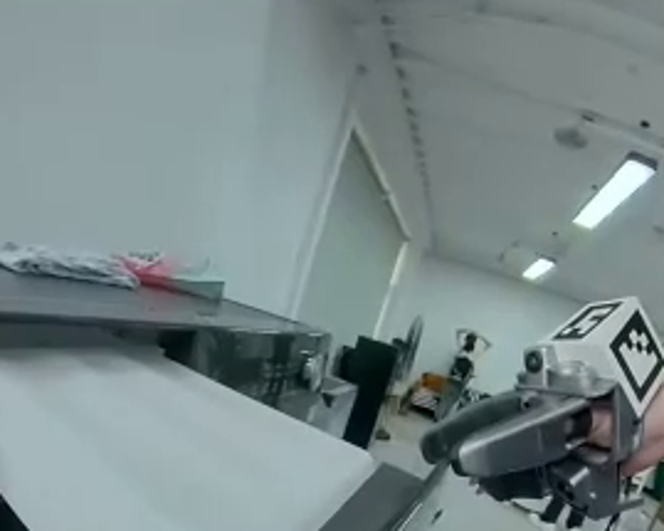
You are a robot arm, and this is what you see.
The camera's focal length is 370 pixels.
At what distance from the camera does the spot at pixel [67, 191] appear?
~0.966m
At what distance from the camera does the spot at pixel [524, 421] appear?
~0.220m
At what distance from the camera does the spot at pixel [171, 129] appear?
~1.299m
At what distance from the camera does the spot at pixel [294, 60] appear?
~1.919m
